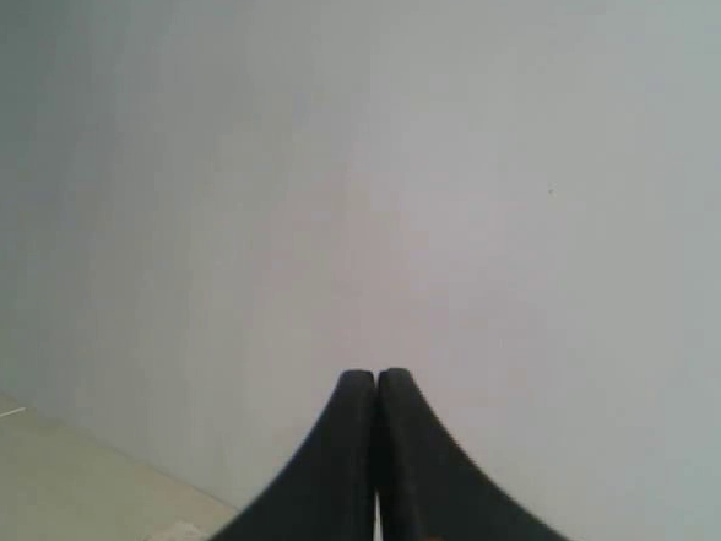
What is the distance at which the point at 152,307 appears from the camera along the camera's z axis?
0.887 m

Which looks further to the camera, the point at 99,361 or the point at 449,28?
the point at 99,361

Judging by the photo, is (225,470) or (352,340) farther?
(225,470)

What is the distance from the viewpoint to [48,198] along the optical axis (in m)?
0.943

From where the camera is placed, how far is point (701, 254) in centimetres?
57.3

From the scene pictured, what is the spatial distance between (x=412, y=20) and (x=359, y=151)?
0.156 m

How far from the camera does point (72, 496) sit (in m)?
0.860

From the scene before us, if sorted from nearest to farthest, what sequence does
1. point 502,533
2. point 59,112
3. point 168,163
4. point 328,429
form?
point 502,533 → point 328,429 → point 168,163 → point 59,112

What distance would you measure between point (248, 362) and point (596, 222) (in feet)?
1.565

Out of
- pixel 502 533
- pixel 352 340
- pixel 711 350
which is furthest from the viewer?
pixel 352 340

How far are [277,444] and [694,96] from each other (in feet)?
2.088

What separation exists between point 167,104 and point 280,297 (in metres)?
0.306

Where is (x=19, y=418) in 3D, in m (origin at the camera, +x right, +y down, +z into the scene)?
(-0.568, 0.246, 1.033)

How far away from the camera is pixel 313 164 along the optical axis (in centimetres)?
73.7

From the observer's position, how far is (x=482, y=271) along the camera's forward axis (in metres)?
0.665

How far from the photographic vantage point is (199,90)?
796mm

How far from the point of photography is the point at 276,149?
2.484ft

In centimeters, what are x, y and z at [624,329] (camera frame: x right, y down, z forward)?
(26.6, 5.9, 61.1)

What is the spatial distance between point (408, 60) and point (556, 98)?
168 millimetres

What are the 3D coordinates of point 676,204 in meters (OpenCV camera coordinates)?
(0.302, -0.064, 0.577)

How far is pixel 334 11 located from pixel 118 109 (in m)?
0.358

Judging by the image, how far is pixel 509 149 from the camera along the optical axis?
634 mm

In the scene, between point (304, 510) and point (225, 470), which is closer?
point (304, 510)
